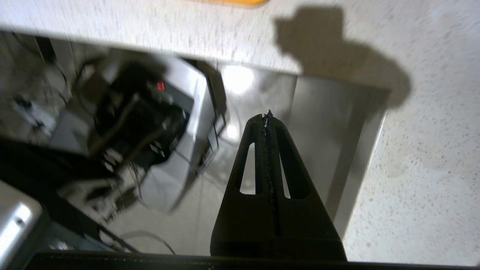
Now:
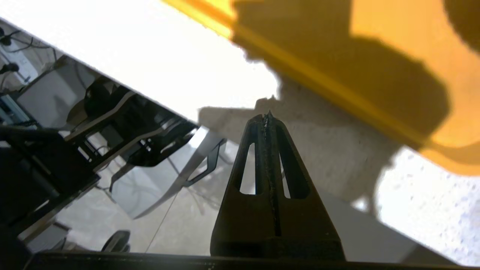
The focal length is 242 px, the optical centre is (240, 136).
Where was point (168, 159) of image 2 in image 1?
[177, 152]
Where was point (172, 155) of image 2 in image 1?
[177, 147]
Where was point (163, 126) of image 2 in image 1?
[164, 127]
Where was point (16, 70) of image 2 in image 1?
[43, 126]
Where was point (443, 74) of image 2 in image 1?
out of view
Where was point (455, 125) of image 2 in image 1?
out of view
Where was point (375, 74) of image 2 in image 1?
out of view
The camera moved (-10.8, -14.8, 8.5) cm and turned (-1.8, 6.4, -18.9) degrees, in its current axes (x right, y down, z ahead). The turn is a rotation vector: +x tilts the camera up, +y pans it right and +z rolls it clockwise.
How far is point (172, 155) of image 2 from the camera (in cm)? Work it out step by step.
Same point in image 1: (177, 147)
Lens distortion: small
Corrected for the turn = (177, 147) rotated by (1.8, -6.4, 18.9) degrees = (149, 113)
Parallax in y = 113 - 155 = -42 px
Pixels from centre = 113 - 136 = -23 px
Depth = (focal length × move down - pixels from centre × move ahead) / parallax = (242 × (-14.8) - (-23) × 8.5) / (-42) = (-3581.6 - (-195.5)) / (-42) = -3386.1 / (-42) = 80.6 cm
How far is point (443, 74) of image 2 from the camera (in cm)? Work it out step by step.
Same point in image 1: out of view, so can't triangulate
Depth ≈ 14.4 cm
